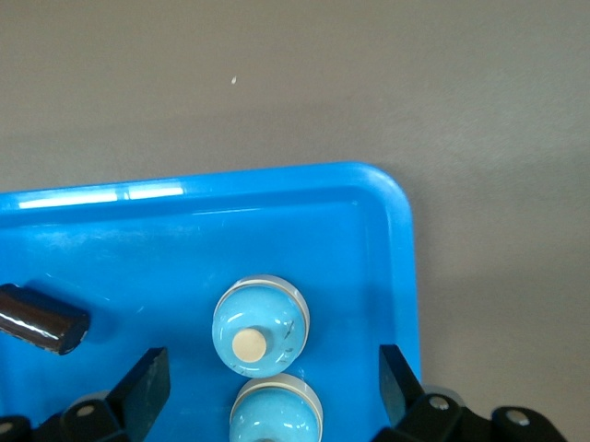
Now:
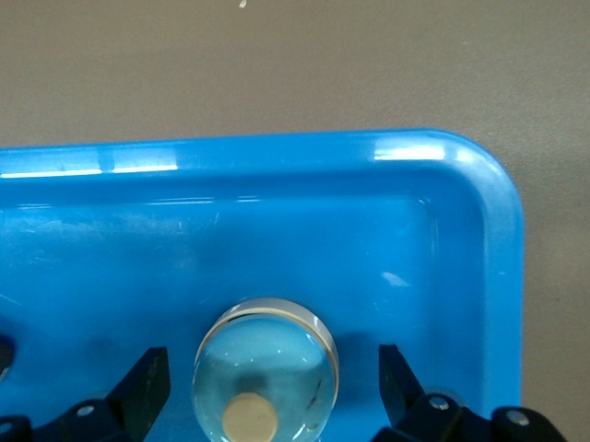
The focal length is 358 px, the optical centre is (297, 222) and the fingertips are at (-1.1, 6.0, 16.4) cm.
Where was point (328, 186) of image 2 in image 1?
[295, 198]
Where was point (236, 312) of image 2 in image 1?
[239, 283]
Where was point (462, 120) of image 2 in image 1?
[381, 150]
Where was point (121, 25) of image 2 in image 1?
[155, 98]
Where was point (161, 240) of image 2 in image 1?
[187, 239]
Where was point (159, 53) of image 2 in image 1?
[180, 116]
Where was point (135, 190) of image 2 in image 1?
[167, 207]
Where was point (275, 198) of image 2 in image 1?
[262, 207]
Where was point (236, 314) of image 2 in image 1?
[239, 285]
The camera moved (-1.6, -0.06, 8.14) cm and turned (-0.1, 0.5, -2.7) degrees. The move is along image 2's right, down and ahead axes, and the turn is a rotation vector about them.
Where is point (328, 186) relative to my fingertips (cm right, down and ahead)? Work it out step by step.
Same point in image 1: (295, 198)
Lens distortion: small
With the camera's turn undone = (295, 198) rotated by (0.1, -0.5, 2.7) degrees = (293, 197)
Shift in x = 293 - 328 = -35 px
Pixels from centre = 293 - 297 = -4 px
Depth = (focal length × move right - pixels from centre × move ahead) / shift = (358 × (-1.6) - (-4) × 8.14) / (-35) = (-572.8 - (-32.56)) / (-35) = -540.24 / (-35) = 15.4 cm
Right of the camera = (x - centre x) × depth / focal length = (328 - 297) × 15.4 / 358 = 1.3 cm
Down from the camera = (y - centre y) × depth / focal length = (186 - 222) × 15.4 / 358 = -1.5 cm
Offset = (right, down, depth) - fingertips = (1.3, -1.5, 15.4) - (-1.1, 6.0, 16.4) = (2.4, -7.5, -1.0) cm
Between the fingers? no
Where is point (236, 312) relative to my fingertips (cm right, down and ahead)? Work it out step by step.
Same point in image 1: (239, 283)
Lens distortion: small
With the camera's turn undone = (239, 283) rotated by (0.1, -0.5, 2.7) degrees = (233, 280)
Shift in y = 280 - 312 = -32 px
Pixels from centre = 280 - 222 = 58 px
Depth = (focal length × move down - pixels from centre × move ahead) / shift = (358 × (-0.06) - 58 × 8.14) / (-32) = (-21.48 - 472.12) / (-32) = -493.6 / (-32) = 15.4 cm
Right of the camera = (x - centre x) × depth / focal length = (236 - 297) × 15.4 / 358 = -2.6 cm
Down from the camera = (y - centre y) × depth / focal length = (312 - 222) × 15.4 / 358 = 3.9 cm
Offset = (right, down, depth) - fingertips = (-2.6, 3.9, 15.4) - (-1.1, 6.0, 16.4) = (-1.5, -2.1, -1.0) cm
Between the fingers? no
